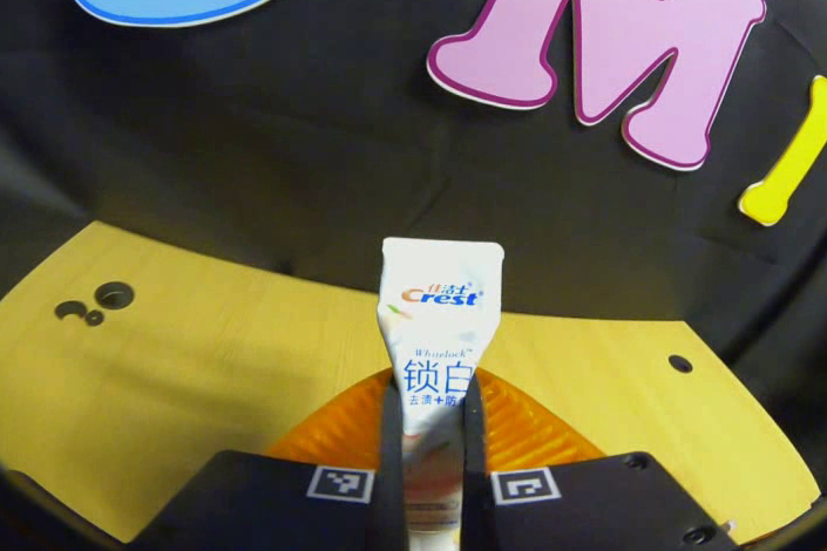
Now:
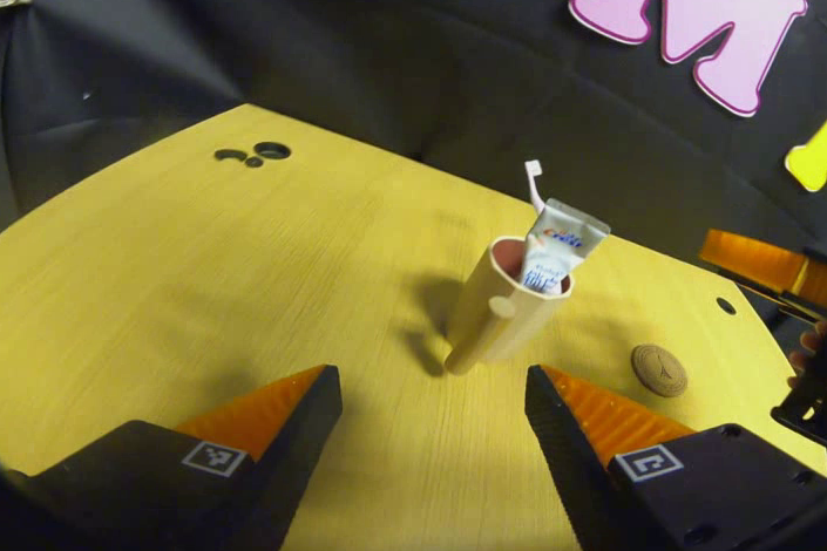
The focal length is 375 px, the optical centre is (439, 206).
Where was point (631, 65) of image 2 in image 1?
[532, 137]
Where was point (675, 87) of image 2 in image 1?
[597, 155]
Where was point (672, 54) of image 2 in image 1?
[591, 111]
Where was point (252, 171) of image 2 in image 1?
[94, 332]
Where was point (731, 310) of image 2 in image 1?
[687, 367]
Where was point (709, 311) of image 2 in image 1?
[657, 376]
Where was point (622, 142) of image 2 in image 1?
[530, 231]
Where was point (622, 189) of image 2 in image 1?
[537, 278]
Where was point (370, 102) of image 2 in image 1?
[206, 221]
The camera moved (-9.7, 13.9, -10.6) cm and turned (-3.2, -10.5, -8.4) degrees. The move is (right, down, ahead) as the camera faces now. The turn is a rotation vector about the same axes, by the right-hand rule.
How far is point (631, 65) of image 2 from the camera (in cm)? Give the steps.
In image 1: (532, 137)
Lens distortion: too large to triangulate
Depth by eye ~ 43.2 cm
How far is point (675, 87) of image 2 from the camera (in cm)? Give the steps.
In image 1: (597, 155)
Lens distortion: too large to triangulate
Depth by eye ~ 43.4 cm
